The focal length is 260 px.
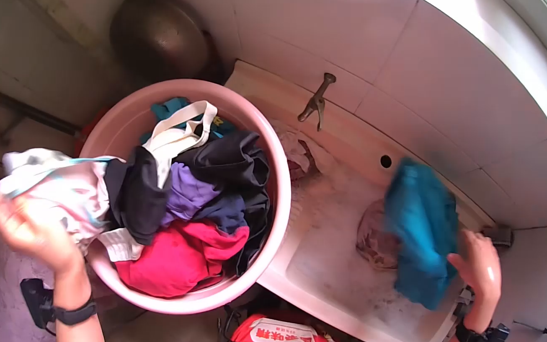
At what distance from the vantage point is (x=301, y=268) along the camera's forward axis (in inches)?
26.86

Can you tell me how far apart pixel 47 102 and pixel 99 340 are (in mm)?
894

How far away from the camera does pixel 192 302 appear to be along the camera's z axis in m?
0.392

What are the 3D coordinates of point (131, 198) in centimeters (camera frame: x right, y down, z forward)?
(-22.3, 4.5, 36.1)

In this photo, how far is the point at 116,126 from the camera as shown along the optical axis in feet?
1.548

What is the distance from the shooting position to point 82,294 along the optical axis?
21.7 cm

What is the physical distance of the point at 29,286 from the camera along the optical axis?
183 mm

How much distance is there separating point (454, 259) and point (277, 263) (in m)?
0.419

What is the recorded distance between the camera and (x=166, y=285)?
377mm

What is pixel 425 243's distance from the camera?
40.5 cm

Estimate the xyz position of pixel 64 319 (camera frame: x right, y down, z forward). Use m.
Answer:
(-0.246, 0.188, 0.196)

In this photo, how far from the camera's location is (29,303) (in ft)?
0.582

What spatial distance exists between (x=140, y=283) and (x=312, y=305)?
423 millimetres

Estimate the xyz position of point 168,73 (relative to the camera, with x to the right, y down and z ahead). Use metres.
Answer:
(-0.294, -0.286, 0.659)

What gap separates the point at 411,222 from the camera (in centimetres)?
40.3

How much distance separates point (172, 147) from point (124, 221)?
0.505ft

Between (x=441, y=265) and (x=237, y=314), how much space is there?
2.271 feet
